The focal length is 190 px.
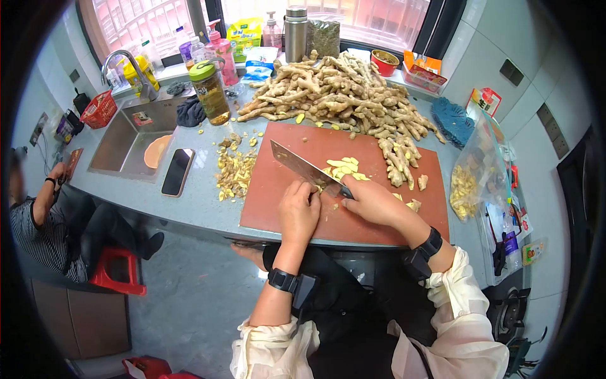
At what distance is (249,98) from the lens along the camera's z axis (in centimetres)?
61.2

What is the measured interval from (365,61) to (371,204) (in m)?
0.60

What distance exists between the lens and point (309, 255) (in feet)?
1.66

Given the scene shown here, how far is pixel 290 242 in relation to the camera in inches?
13.90

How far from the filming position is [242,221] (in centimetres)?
41.4

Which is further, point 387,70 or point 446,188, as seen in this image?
point 387,70

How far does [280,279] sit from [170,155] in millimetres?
485

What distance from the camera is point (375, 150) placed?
1.640 ft

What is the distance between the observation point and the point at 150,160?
66.8 centimetres

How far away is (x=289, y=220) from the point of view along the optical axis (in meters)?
0.36

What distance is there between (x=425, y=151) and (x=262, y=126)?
491mm

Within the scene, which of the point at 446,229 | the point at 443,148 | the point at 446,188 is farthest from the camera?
the point at 443,148

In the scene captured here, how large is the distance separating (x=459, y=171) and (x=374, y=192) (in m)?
0.42

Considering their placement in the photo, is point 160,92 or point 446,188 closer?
point 446,188

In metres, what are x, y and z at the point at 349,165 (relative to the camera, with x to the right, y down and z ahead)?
(0.112, -0.049, 0.465)

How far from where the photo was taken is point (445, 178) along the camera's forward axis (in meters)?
0.48

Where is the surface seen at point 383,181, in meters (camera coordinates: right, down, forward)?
(0.200, -0.010, 0.459)

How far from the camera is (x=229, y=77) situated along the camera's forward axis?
584 millimetres

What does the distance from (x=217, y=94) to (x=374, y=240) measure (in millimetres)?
546

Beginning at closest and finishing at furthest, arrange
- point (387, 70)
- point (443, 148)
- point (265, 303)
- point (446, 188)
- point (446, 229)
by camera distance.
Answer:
point (265, 303), point (446, 229), point (446, 188), point (443, 148), point (387, 70)

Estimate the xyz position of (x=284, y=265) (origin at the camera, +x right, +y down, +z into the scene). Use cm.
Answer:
(-3.7, 15.0, 34.0)

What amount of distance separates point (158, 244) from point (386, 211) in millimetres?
1483

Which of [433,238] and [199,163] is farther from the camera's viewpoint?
[199,163]
